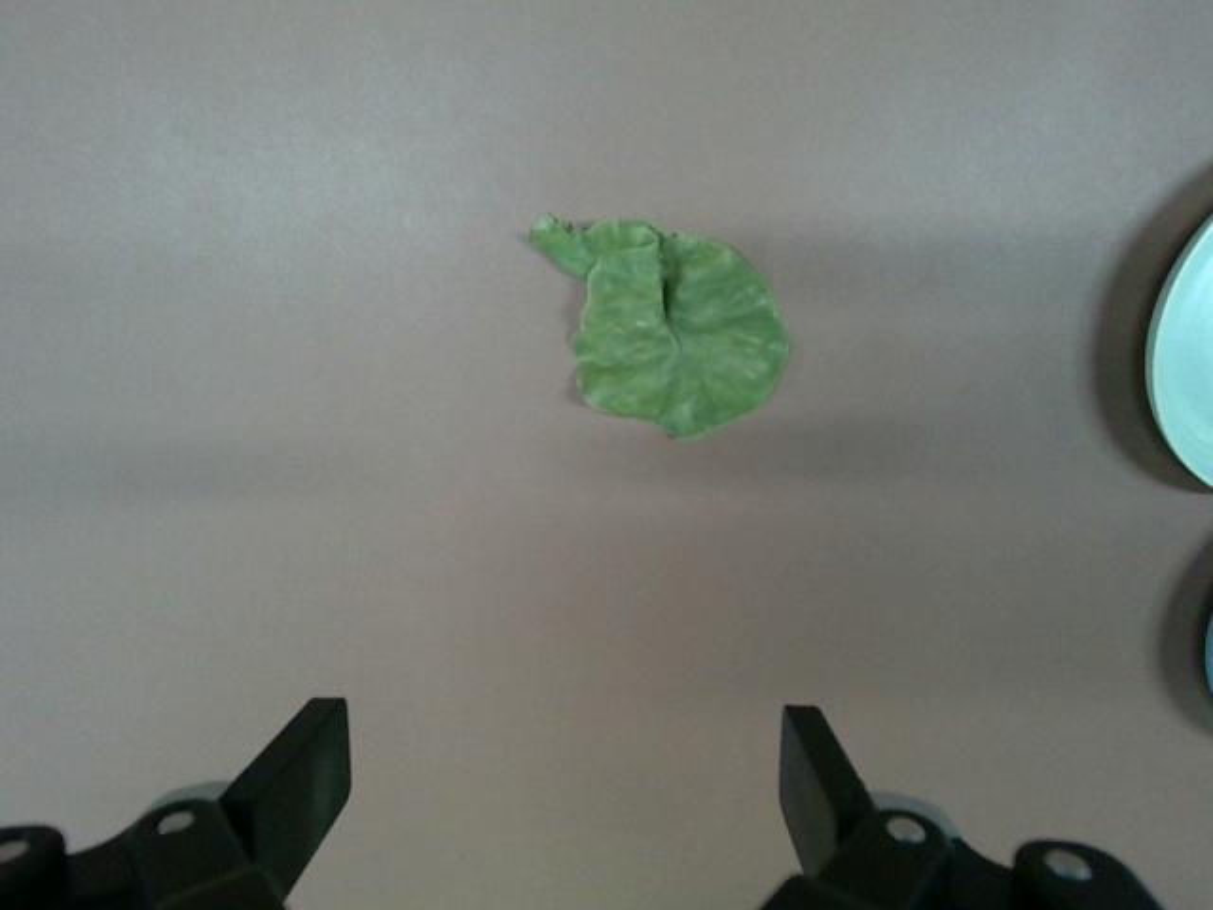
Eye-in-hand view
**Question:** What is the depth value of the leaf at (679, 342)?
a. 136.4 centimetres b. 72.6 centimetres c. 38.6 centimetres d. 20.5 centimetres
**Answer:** c

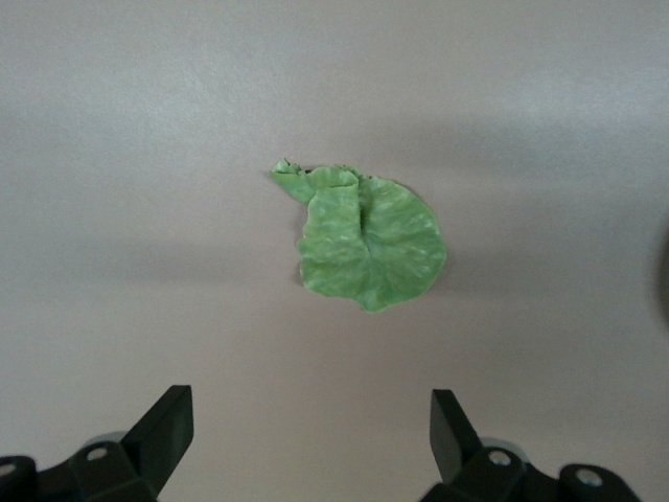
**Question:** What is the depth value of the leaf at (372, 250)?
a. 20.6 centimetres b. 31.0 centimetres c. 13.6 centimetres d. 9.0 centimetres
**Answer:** b

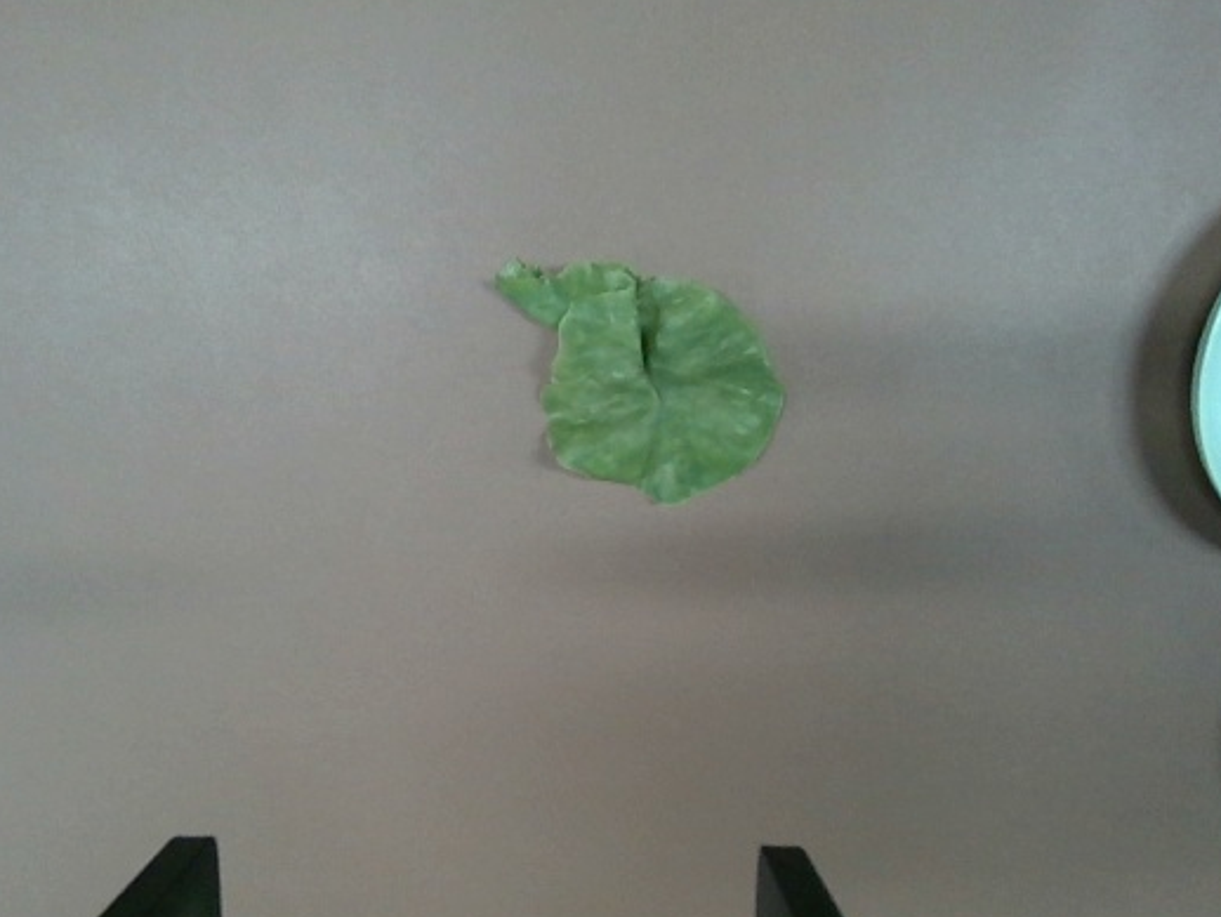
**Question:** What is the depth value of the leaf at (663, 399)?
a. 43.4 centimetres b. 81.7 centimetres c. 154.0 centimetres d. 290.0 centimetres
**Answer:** a

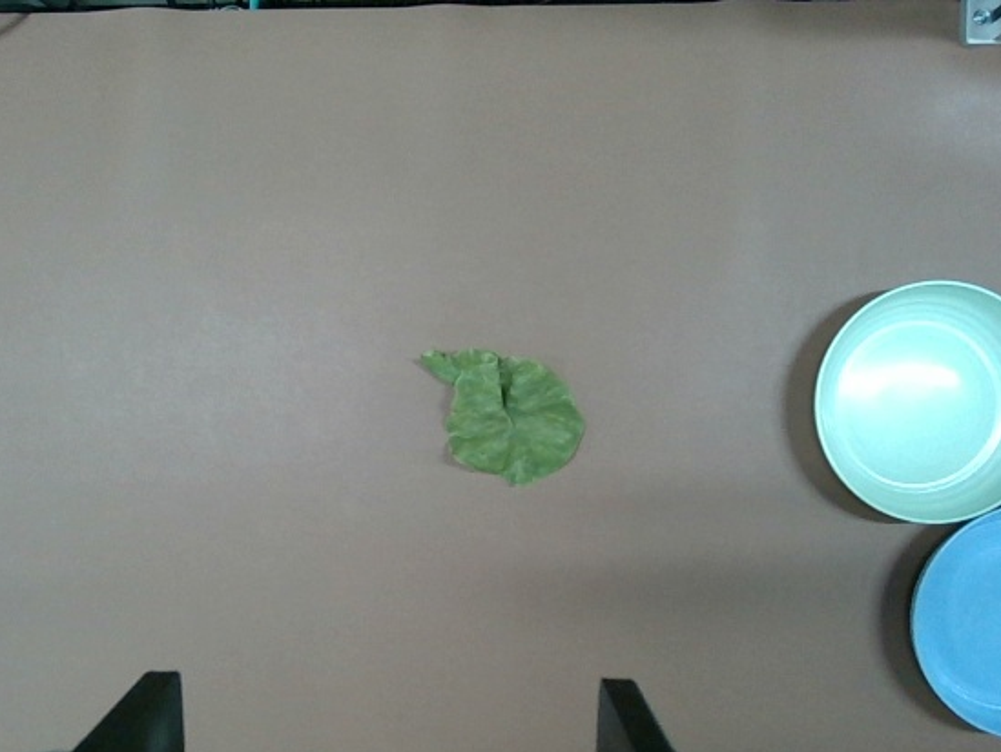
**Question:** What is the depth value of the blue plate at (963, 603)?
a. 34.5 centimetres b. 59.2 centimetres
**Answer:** b

